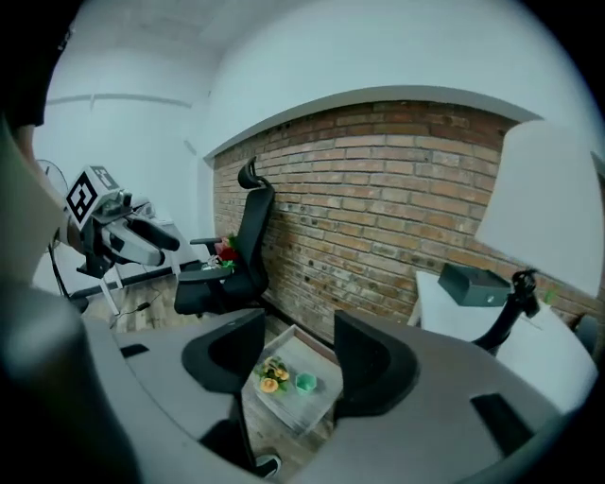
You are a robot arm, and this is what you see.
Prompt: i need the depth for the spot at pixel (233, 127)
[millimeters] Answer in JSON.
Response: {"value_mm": 898}

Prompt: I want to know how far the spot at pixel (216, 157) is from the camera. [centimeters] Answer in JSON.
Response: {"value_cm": 145.5}

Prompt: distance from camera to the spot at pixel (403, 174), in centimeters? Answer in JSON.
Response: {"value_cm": 48.0}

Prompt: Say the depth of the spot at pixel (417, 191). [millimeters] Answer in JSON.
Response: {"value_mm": 461}

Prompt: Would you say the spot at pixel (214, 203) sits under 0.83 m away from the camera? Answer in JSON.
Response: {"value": false}

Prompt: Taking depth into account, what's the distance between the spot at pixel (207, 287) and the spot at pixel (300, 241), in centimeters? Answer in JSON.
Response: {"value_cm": 61.8}

